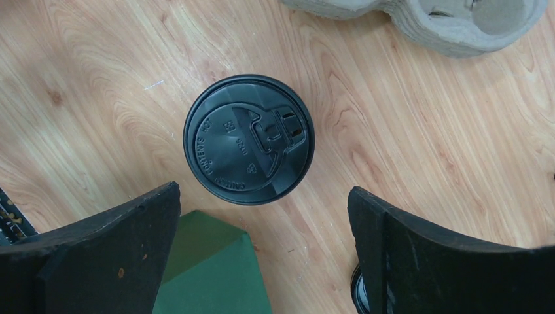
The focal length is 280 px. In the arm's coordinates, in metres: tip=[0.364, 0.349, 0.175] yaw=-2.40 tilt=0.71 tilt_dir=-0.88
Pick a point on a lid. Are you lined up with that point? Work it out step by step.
Lid: at (249, 149)
Going straight down, the gripper lands at: (264, 173)
Error right in the picture ≈ -0.009 m
Error up in the picture ≈ 0.017 m
Picture right, in the arm's axes = (cos(yaw), sin(yaw)) = (cos(-2.40), sin(-2.40)) = (-0.737, -0.675)
Picture up, in the arm's axes = (-sin(yaw), cos(yaw)) = (0.675, -0.737)
Move = error right × picture right + error up × picture up = -0.009 × (-0.737, -0.675) + 0.017 × (0.675, -0.737) = (0.018, -0.006) m
Goal = tip + move = (0.364, 0.349) + (0.018, -0.006) = (0.382, 0.343) m
Distance to move = √(0.018² + (-0.006)²) = 0.019 m
Lined up (within 0.02 m)? 0.019 < 0.02, so yes
